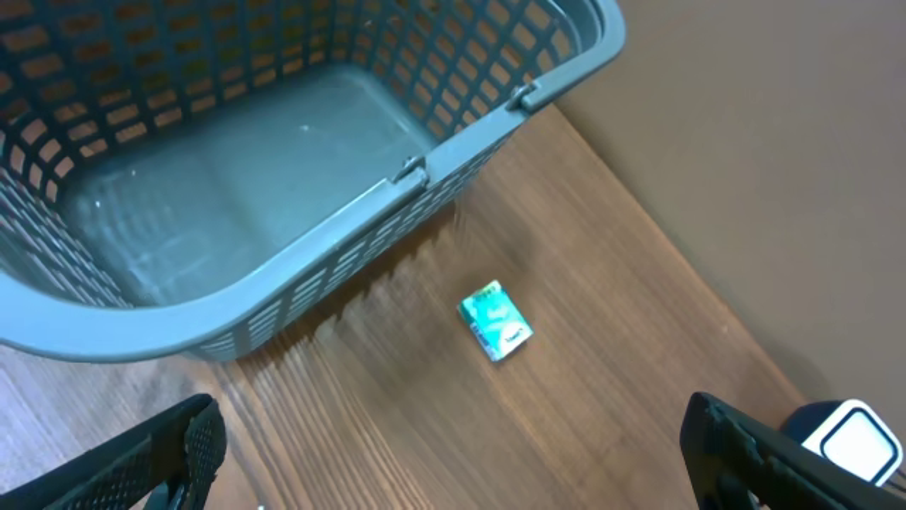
will need to grip the small green box, how wide is it
Answer: approximately 5.5 centimetres
